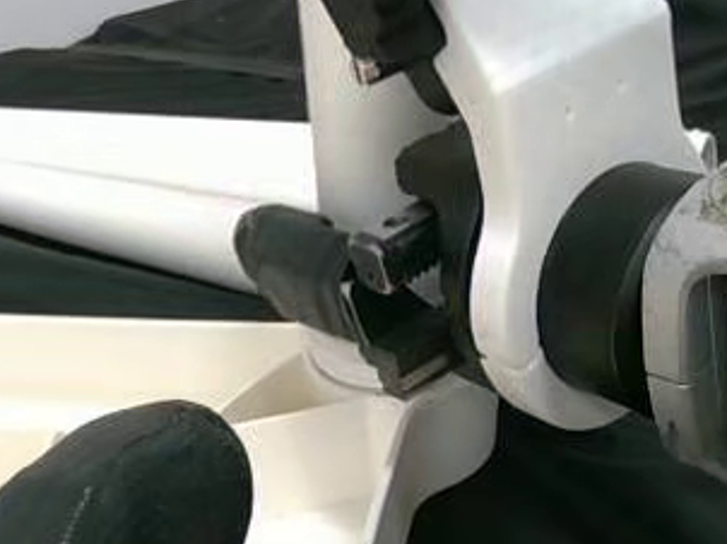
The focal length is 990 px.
how far is it the spot at (x=494, y=172) to the spot at (x=521, y=480)
Report lengths in millimetres. Number only. -> 114
Is the separation between the spot at (x=458, y=10) and the camera under 100 mm? -> no
Camera-to-spot at (x=600, y=540) range (millimetres)? Number only. -> 244
